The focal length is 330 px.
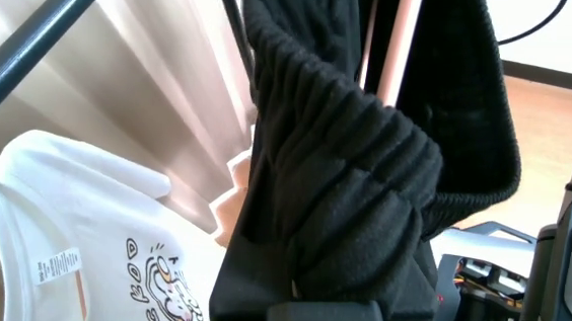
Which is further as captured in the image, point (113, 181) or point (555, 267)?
point (113, 181)

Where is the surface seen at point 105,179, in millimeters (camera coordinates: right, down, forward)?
(-282, 30, 508)

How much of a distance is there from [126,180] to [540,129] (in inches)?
65.19

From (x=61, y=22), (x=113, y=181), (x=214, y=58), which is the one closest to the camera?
(x=61, y=22)

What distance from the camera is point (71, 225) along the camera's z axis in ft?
1.275

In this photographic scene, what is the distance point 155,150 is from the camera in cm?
84.9

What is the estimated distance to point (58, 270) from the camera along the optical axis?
0.326 meters

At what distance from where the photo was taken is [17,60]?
20.8 centimetres

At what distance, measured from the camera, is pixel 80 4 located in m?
0.231

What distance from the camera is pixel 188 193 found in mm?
1075

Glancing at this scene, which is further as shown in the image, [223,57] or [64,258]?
[223,57]

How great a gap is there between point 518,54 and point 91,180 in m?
1.797

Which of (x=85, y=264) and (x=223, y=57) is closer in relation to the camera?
(x=85, y=264)

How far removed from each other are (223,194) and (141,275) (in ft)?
2.674

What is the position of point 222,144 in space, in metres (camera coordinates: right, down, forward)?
(-0.222, -0.057, 1.149)

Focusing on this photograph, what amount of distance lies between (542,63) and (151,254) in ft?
5.884

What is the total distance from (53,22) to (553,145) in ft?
5.760

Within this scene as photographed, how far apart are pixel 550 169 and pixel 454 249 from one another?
28.32 inches

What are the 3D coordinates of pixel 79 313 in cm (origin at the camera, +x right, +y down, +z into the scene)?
(-21.8, 16.2, 34.1)

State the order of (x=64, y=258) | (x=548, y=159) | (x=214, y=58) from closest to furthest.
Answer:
(x=64, y=258) → (x=214, y=58) → (x=548, y=159)

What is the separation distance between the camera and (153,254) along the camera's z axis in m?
0.579

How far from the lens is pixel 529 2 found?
4.435ft

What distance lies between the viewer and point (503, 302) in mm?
925
